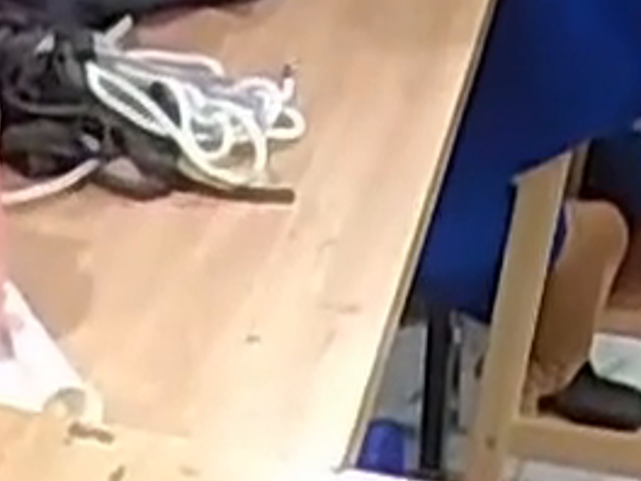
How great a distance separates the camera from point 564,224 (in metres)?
1.64

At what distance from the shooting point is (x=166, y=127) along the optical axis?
45.45 inches

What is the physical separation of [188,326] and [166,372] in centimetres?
4.4

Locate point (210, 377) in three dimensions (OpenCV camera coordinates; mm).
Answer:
(-54, 67, 922)

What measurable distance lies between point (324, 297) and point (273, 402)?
125 millimetres

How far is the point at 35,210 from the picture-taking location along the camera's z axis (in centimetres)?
108.4

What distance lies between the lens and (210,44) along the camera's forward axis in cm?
125.4

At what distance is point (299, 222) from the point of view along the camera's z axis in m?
1.08

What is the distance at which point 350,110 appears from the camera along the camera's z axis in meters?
1.20

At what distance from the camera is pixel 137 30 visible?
1254mm

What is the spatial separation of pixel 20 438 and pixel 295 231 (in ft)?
0.97

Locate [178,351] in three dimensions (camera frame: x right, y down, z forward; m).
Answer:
(-0.072, 0.056, 0.952)

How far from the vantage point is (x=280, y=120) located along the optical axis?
3.790 feet

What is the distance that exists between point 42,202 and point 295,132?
16.3 cm

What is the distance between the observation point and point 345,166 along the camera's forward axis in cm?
113.7

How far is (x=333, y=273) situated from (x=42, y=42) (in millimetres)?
275

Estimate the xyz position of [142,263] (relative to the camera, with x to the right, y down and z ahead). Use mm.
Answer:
(-98, 13, 1040)
